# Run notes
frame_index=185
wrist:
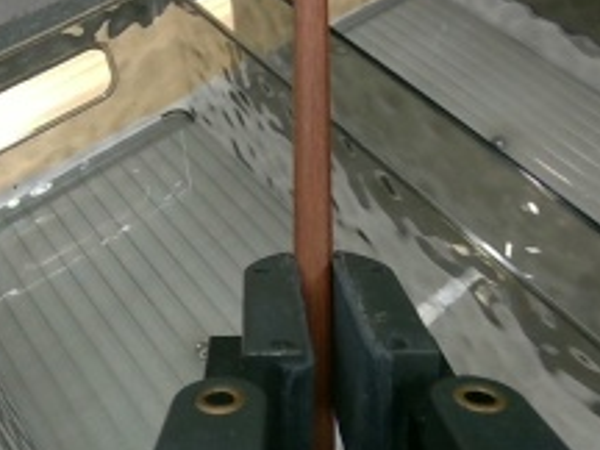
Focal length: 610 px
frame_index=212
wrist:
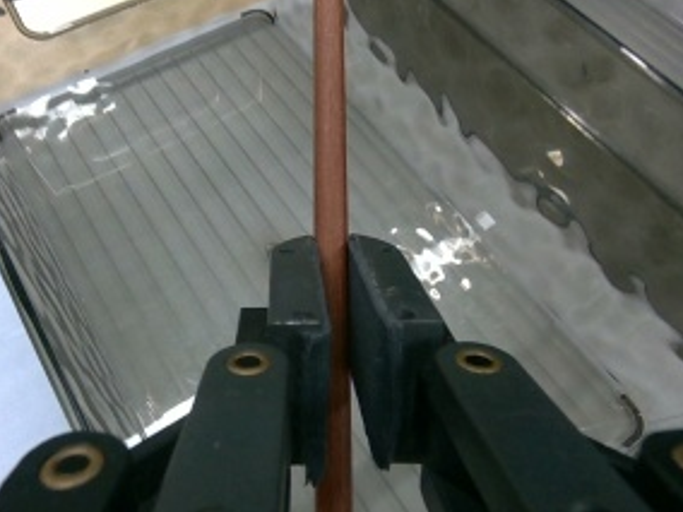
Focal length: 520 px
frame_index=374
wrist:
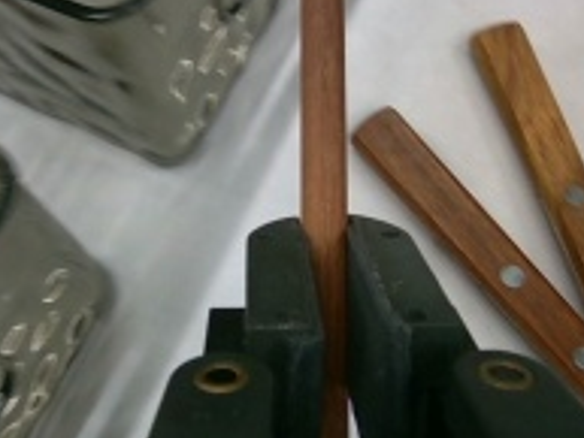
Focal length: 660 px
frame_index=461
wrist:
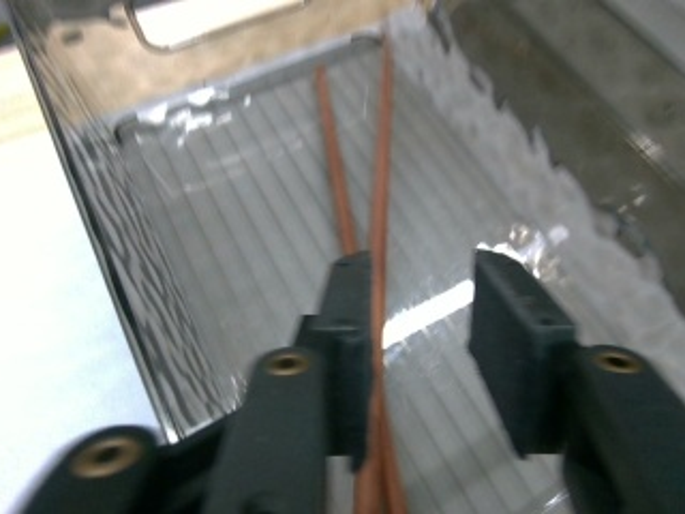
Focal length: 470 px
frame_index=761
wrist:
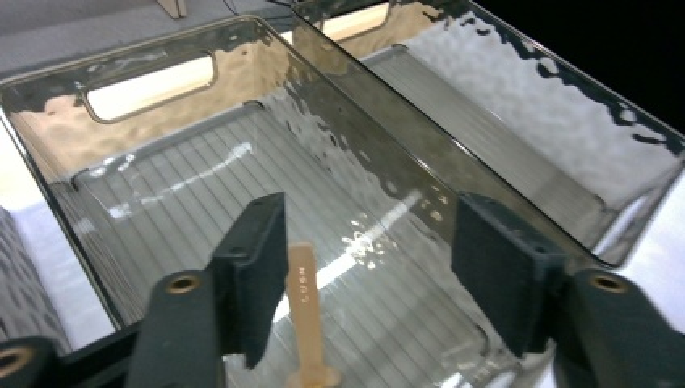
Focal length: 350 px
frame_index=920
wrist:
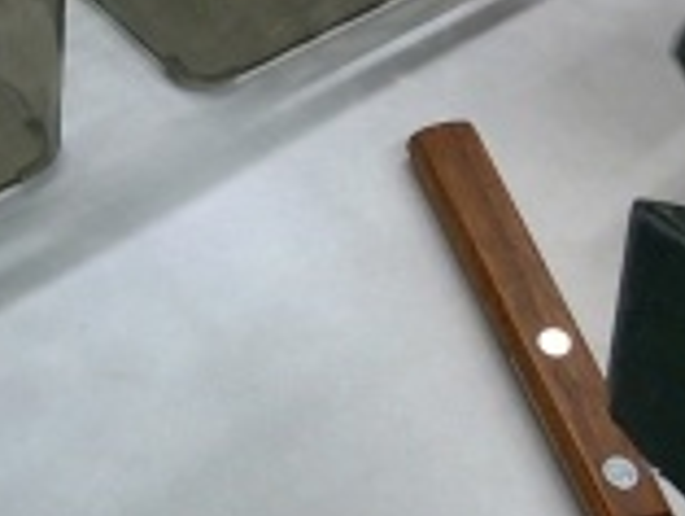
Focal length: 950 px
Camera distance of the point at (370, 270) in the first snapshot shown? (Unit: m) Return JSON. {"answer_m": 0.093}
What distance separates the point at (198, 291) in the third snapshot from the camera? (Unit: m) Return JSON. {"answer_m": 0.190}
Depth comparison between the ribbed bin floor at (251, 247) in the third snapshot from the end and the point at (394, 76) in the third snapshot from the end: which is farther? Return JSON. {"answer": "point at (394, 76) in the third snapshot from the end"}
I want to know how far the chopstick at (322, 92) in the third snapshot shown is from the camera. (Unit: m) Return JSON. {"answer_m": 0.092}
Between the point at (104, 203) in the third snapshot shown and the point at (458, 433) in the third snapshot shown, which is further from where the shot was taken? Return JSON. {"answer": "point at (104, 203) in the third snapshot shown"}
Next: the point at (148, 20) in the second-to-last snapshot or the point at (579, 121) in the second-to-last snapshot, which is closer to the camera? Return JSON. {"answer": "point at (579, 121) in the second-to-last snapshot"}
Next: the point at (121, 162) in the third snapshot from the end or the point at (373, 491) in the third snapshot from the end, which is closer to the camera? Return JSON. {"answer": "point at (373, 491) in the third snapshot from the end"}
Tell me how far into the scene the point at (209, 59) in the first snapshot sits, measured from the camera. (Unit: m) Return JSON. {"answer_m": 0.278}
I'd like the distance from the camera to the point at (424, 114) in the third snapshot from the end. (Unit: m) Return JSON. {"answer_m": 0.236}
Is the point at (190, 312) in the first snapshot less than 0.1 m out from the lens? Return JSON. {"answer": false}
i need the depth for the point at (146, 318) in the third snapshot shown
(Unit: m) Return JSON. {"answer_m": 0.187}
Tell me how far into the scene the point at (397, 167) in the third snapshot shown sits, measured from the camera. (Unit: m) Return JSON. {"answer_m": 0.190}
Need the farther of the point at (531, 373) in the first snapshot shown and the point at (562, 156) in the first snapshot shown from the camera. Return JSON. {"answer": "point at (562, 156) in the first snapshot shown"}
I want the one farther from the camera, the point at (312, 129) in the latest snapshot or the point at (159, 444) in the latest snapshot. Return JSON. {"answer": "point at (312, 129) in the latest snapshot"}
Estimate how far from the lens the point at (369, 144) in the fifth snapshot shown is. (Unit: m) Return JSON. {"answer_m": 0.215}
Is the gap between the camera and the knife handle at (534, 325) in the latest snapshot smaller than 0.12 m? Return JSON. {"answer": false}
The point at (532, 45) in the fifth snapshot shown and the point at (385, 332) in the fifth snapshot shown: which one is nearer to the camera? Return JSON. {"answer": "point at (385, 332) in the fifth snapshot shown"}
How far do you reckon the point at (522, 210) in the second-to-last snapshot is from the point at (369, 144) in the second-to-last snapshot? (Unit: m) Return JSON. {"answer_m": 0.093}
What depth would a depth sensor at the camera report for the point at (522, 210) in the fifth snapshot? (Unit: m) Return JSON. {"answer_m": 0.185}
